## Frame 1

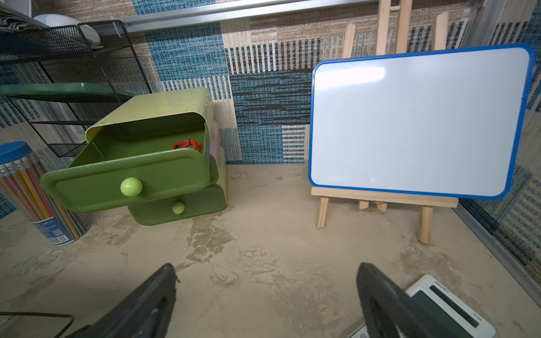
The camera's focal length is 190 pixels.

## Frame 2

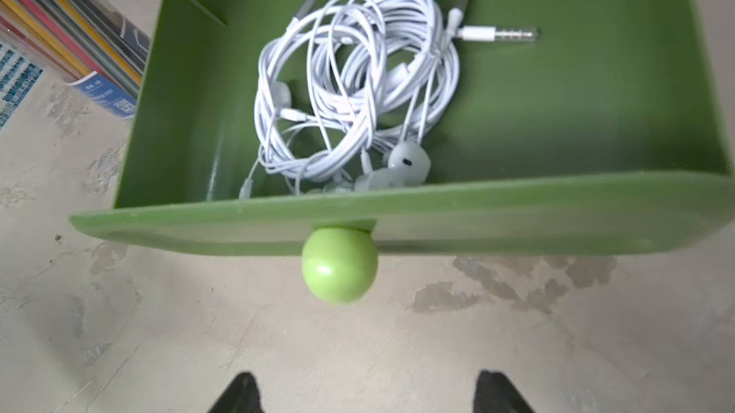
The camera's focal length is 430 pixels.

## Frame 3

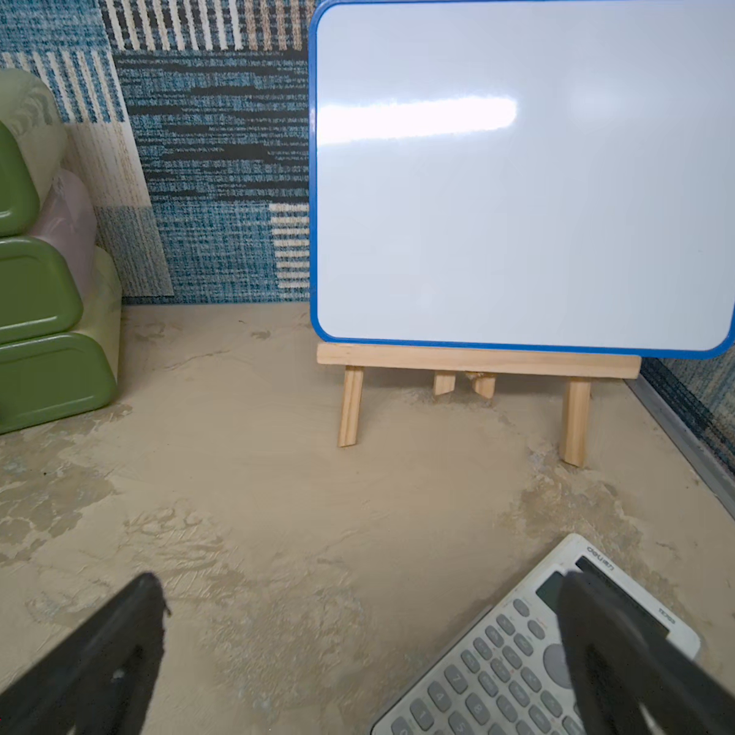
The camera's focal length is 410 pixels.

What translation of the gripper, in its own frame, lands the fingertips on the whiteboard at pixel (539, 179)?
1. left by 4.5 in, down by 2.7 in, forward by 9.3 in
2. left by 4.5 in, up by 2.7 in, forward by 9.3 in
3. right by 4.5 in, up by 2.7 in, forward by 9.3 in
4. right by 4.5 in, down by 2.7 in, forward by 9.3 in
3. right by 4.5 in, up by 2.7 in, forward by 9.3 in
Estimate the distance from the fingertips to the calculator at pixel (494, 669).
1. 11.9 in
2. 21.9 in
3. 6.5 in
3. 6.5 in
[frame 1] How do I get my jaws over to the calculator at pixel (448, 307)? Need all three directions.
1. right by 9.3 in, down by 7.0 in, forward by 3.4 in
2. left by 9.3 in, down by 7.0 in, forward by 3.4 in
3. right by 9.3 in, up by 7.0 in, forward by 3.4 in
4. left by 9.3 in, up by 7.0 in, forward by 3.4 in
1. right by 9.3 in, down by 7.0 in, forward by 3.4 in
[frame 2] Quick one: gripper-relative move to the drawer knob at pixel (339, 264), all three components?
Left by 0.4 in, up by 0.1 in, forward by 1.6 in
